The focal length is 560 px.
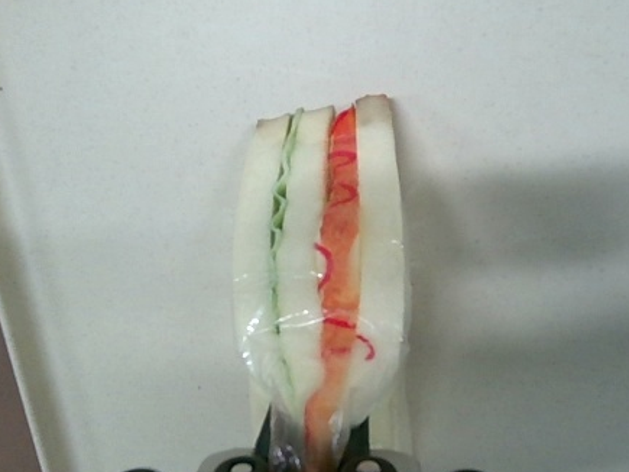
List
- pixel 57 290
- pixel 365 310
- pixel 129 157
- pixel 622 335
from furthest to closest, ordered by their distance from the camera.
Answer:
pixel 57 290 → pixel 129 157 → pixel 622 335 → pixel 365 310

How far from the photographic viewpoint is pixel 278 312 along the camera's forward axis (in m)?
0.143

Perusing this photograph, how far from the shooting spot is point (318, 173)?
0.166 metres

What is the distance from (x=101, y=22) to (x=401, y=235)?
0.444 ft

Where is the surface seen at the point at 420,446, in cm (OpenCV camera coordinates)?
(4.1, 8.2, 21.5)

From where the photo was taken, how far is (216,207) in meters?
0.212

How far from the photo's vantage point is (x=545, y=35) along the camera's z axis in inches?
6.82

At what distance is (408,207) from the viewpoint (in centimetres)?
19.6

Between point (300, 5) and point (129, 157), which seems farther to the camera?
point (129, 157)

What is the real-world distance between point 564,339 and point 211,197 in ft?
0.453

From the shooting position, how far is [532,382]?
19.9 centimetres

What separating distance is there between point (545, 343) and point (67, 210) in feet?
0.617

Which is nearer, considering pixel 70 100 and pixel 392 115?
pixel 392 115

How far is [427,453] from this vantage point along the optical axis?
0.706ft

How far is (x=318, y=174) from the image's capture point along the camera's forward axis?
6.52 inches

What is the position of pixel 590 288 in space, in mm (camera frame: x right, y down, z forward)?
(96, 18, 187)

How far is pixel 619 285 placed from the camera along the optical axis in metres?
0.184

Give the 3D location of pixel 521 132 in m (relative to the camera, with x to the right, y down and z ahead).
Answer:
(0.069, -0.034, 0.181)

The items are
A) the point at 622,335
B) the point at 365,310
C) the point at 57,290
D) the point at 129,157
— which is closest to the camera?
the point at 365,310

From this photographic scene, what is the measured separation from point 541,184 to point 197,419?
6.43 inches

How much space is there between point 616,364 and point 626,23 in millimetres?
115

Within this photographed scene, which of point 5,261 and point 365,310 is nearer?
point 365,310

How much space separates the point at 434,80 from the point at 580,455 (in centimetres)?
14.8
